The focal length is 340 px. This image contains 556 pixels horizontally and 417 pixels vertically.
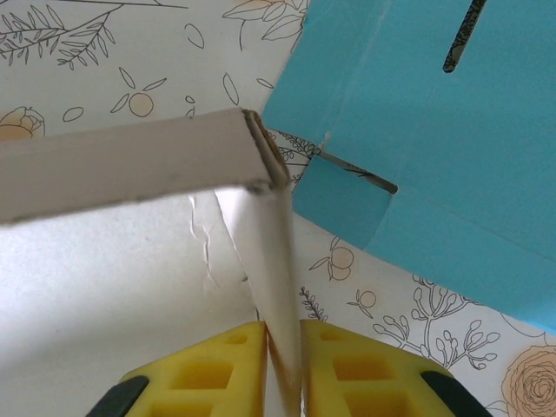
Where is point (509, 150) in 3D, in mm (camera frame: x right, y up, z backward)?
(84, 21, -123)

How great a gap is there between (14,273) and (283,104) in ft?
0.384

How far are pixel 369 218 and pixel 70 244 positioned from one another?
110mm

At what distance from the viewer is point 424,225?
123mm

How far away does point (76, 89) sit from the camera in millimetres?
128

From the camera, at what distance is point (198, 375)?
2.82 inches

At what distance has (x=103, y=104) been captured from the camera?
129mm

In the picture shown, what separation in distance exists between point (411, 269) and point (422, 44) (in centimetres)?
8.1

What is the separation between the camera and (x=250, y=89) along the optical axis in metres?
0.134

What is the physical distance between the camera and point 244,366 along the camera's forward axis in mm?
67

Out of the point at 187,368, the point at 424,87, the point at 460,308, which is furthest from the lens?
the point at 460,308

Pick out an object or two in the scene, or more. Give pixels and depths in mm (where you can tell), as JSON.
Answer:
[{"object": "upright card wall", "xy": [261, 252]}, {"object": "blue sheet", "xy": [434, 130], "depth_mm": 120}]

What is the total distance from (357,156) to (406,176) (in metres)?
0.019

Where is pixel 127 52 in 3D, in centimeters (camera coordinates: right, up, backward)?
(-5.9, 6.0, -13.0)

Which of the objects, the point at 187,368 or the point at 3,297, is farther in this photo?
the point at 3,297

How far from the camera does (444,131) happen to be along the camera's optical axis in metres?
0.120

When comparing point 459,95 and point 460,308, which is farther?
point 460,308

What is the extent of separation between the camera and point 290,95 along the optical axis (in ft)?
0.411
